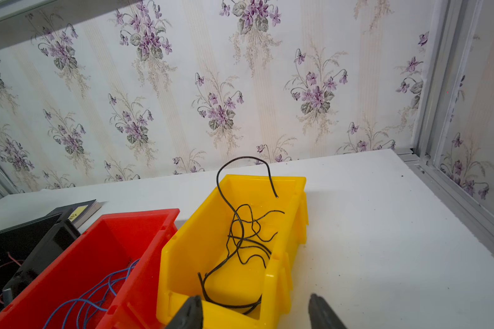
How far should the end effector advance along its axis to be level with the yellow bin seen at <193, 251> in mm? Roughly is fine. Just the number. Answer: 119
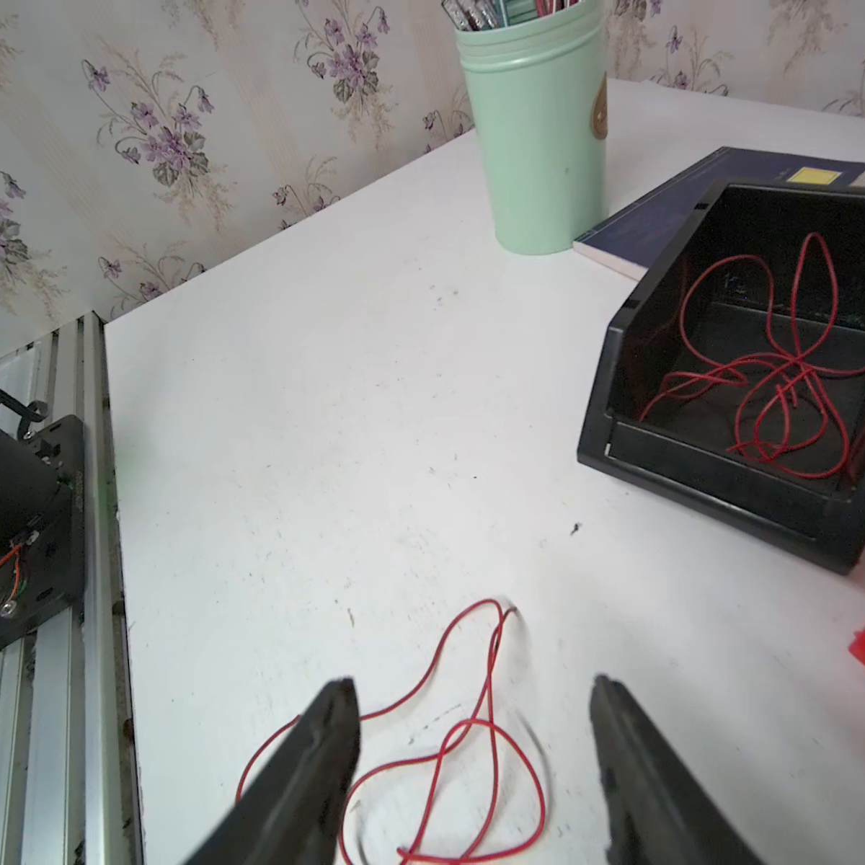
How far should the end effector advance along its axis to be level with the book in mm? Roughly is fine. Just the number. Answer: 356
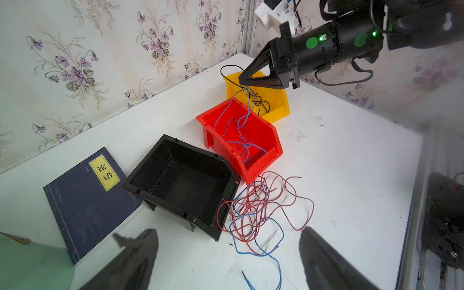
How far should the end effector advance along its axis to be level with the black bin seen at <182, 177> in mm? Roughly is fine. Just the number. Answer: 232
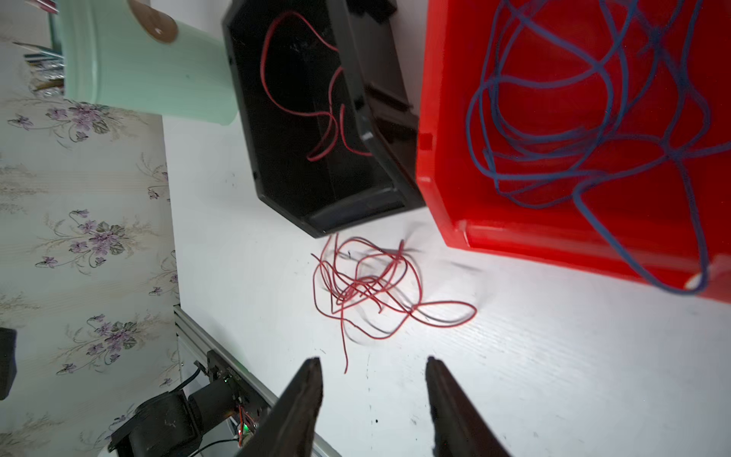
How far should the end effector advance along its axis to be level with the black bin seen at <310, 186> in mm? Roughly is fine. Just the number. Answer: 166
